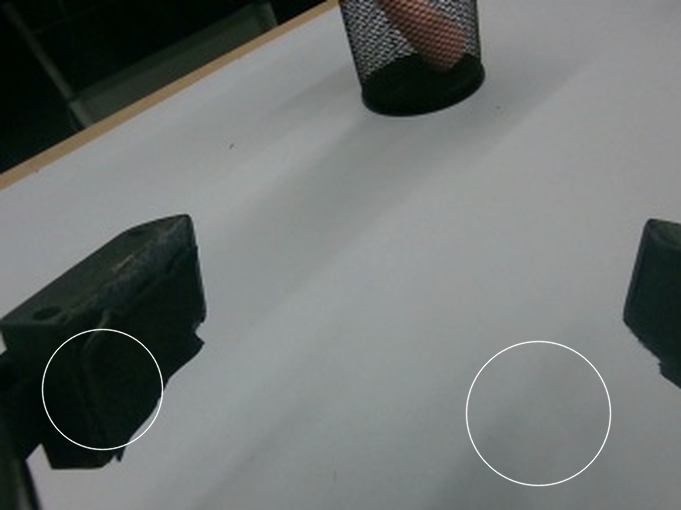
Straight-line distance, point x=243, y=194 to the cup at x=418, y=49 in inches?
5.2
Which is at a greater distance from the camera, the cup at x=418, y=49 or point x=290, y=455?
cup at x=418, y=49
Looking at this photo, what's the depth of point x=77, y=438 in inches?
2.8
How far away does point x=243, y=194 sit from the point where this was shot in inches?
10.8
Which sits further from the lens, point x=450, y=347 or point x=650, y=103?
point x=650, y=103
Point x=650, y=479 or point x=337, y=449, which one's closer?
point x=650, y=479
